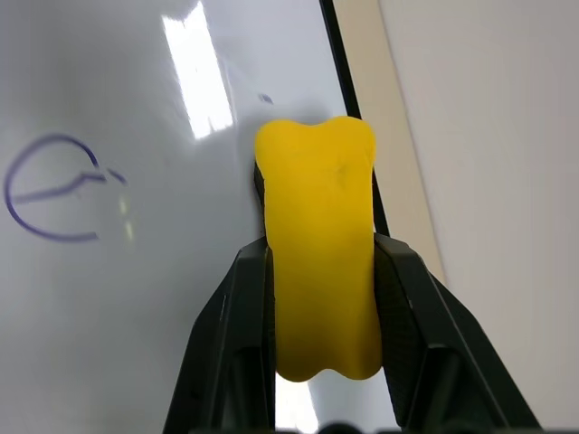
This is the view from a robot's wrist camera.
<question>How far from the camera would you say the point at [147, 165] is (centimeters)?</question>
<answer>10.9</answer>
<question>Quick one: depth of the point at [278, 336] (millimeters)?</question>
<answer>84</answer>
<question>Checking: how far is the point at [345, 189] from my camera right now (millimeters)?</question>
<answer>93</answer>
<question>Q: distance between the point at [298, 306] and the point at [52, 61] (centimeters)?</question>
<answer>9.8</answer>
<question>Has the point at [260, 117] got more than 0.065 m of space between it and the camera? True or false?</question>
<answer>true</answer>
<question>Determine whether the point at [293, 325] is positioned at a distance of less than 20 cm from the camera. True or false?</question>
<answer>true</answer>
